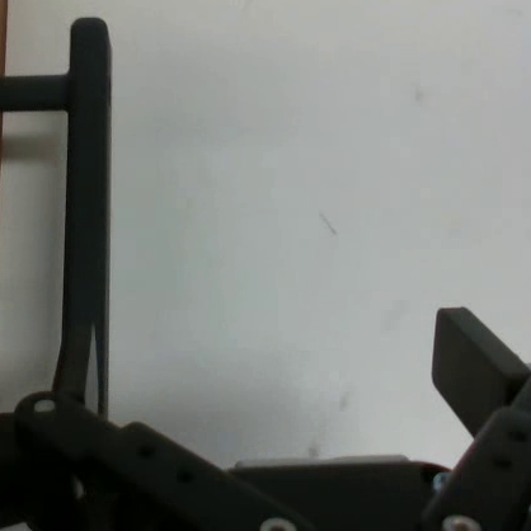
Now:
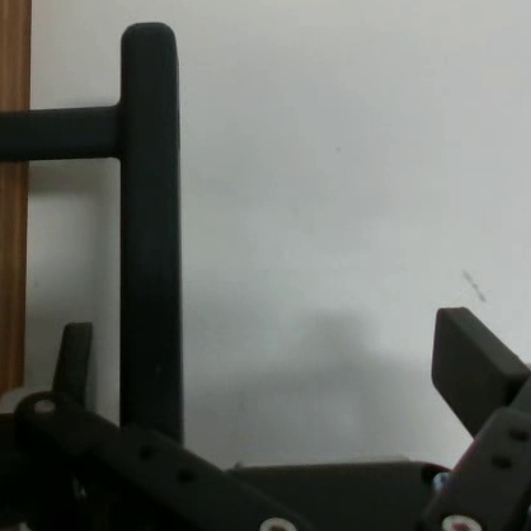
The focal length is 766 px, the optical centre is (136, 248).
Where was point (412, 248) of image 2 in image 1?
[282, 196]
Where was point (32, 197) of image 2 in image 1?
[3, 158]
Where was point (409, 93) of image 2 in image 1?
[284, 88]
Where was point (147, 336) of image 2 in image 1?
[82, 223]
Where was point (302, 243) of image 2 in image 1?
[204, 193]
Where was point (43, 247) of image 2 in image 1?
[10, 195]
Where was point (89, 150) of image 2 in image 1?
[46, 104]
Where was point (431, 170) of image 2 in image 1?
[297, 142]
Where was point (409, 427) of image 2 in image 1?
[276, 322]
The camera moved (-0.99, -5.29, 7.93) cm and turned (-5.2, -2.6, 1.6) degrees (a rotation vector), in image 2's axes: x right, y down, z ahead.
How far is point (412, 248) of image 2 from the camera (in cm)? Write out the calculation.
In image 1: (282, 196)
Lens distortion: small
With the camera's turn undone = (282, 196) rotated by (5.2, 2.6, -1.6) degrees = (318, 120)
Parallax in y = 120 - 248 = -128 px
Pixels from centre = 120 - 248 = -128 px
Depth = (focal length × move down - pixels from centre × move ahead) / parallax = (766 × (-5.29) - (-128) × 7.93) / (-128) = (-4052.14 - (-1015.04)) / (-128) = -3037.1 / (-128) = 23.7 cm
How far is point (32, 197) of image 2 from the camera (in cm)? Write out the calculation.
In image 1: (3, 158)
Lens distortion: small
With the camera's turn undone = (3, 158) rotated by (5.2, 2.6, -1.6) degrees = (33, 91)
Parallax in y = 91 - 197 = -106 px
Pixels from centre = 91 - 248 = -157 px
Depth = (focal length × move down - pixels from centre × move ahead) / parallax = (766 × (-5.29) - (-157) × 7.93) / (-106) = (-4052.14 - (-1245.01)) / (-106) = -2807.13 / (-106) = 26.5 cm
